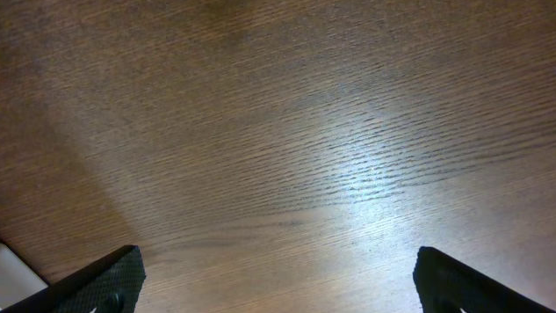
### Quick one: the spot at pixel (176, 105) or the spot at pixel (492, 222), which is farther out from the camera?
As for the spot at pixel (492, 222) and the spot at pixel (176, 105), the farther away is the spot at pixel (492, 222).

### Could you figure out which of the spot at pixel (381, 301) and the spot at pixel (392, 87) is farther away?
Out of the spot at pixel (381, 301) and the spot at pixel (392, 87), the one further from the camera is the spot at pixel (381, 301).

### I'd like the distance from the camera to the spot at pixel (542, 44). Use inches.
Seen from the camera, the spot at pixel (542, 44) lies at a depth of 6.2 inches.

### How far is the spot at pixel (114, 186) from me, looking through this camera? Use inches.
The depth at the spot at pixel (114, 186) is 6.7 inches.

